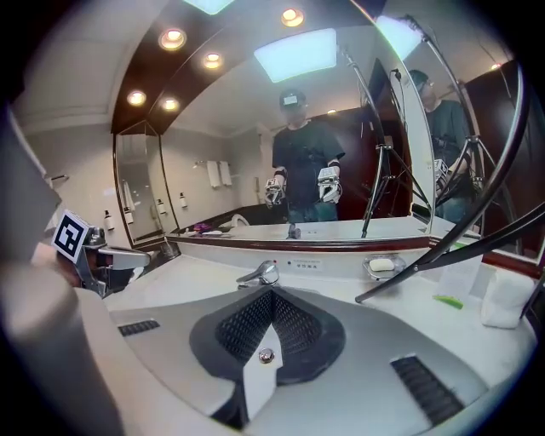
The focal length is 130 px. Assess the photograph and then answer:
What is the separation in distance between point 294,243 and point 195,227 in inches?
55.89

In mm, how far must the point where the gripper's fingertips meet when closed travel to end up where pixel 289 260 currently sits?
311

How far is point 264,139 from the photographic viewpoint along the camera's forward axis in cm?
173.6

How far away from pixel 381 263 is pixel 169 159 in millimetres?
1851

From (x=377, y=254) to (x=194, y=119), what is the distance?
85.76 inches

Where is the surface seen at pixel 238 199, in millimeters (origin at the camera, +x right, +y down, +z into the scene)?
(-593, -341, 2069)

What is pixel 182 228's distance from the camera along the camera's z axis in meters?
1.277

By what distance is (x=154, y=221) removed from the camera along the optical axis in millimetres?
1056

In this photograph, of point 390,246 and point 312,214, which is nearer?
point 390,246

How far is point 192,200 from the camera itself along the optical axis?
139.7 cm

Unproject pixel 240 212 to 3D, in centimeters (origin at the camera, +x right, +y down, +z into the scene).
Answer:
(-54.4, -12.8, 205.8)

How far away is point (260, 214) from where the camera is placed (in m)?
2.069

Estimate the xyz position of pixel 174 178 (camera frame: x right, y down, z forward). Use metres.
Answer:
(-1.109, -0.471, 1.199)

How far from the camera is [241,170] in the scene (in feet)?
6.412

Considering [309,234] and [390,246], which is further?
[309,234]

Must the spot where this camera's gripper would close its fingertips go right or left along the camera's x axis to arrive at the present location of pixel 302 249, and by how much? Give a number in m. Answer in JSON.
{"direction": "right", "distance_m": 0.091}

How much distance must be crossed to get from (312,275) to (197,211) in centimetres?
154.3

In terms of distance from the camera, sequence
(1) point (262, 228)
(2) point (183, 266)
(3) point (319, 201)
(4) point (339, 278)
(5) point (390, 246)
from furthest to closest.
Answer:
(1) point (262, 228) → (3) point (319, 201) → (2) point (183, 266) → (4) point (339, 278) → (5) point (390, 246)

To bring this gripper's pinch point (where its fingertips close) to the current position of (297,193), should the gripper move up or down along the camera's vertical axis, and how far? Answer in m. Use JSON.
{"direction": "up", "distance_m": 0.241}

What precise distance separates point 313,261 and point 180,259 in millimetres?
806

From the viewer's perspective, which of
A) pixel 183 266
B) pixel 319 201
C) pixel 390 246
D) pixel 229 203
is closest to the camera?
pixel 390 246

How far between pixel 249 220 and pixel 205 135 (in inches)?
56.78

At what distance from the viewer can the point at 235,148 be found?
1.892 m

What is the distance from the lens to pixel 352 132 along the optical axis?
1.138 metres

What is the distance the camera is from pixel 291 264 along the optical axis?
40.6 cm

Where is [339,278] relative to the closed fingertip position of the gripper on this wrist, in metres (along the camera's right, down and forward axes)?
(0.204, 0.124, 0.238)

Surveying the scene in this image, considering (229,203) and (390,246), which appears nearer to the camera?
(390,246)
